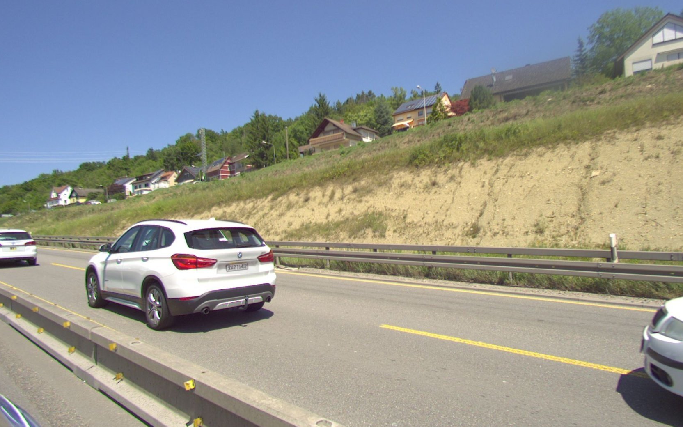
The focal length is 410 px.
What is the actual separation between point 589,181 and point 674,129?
3776 millimetres

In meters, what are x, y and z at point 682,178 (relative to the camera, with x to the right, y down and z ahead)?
(10.72, -1.06, 12.62)

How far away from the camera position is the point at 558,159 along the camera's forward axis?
16.7 metres

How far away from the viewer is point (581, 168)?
1545 cm

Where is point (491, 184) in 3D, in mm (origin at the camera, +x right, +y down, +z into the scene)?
(6408, -1175, 17305)

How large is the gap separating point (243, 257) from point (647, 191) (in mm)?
13574

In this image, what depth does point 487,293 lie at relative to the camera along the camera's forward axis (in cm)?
857

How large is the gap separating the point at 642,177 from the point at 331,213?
13252mm

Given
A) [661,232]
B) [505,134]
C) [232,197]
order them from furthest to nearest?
[232,197] > [505,134] > [661,232]

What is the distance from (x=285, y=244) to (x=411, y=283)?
4.80 metres

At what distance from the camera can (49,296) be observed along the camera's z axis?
366 inches

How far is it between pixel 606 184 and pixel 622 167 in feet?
3.63

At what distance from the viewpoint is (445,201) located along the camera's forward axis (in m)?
17.6

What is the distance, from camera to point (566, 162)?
16.2 m

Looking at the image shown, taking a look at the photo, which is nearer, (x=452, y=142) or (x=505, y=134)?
(x=505, y=134)

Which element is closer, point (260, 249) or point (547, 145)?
point (260, 249)

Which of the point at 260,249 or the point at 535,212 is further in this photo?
the point at 535,212

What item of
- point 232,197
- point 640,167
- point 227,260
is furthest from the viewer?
point 232,197

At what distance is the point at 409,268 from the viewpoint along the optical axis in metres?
11.2

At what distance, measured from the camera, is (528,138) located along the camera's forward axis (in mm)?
19079

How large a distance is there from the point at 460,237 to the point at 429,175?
20.2ft

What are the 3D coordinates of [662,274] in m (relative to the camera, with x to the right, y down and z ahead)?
(5.85, 1.09, 7.28)

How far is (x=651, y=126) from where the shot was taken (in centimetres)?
1583
